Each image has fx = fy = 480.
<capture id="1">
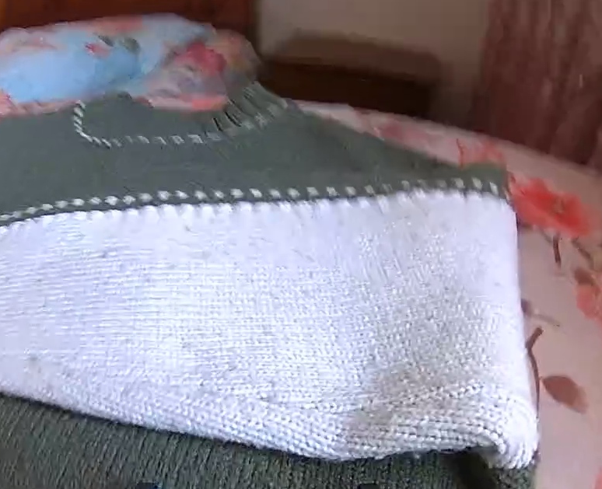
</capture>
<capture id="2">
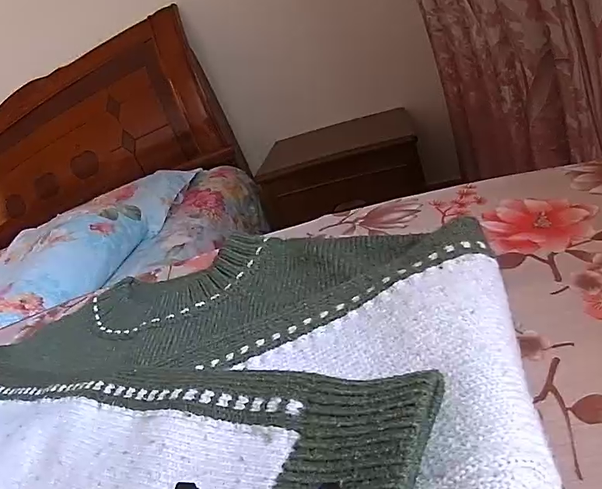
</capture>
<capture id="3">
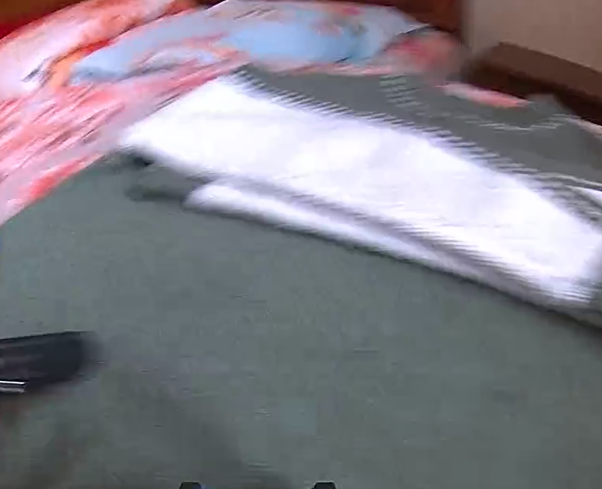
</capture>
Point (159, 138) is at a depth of 29.6 cm.
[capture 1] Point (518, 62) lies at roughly 96.3 cm from the camera.
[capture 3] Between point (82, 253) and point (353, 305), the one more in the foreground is point (353, 305).
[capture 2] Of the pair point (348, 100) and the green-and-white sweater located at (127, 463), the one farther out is point (348, 100).
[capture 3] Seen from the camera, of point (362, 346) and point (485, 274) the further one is point (485, 274).
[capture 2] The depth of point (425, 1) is 118.0 cm.
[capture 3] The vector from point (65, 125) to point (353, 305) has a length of 37.8 cm.
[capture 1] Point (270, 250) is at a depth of 17.7 cm.
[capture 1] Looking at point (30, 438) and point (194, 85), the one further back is point (194, 85).
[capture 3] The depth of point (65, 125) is 42.3 cm.
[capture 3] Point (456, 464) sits 12.1 cm from the camera.
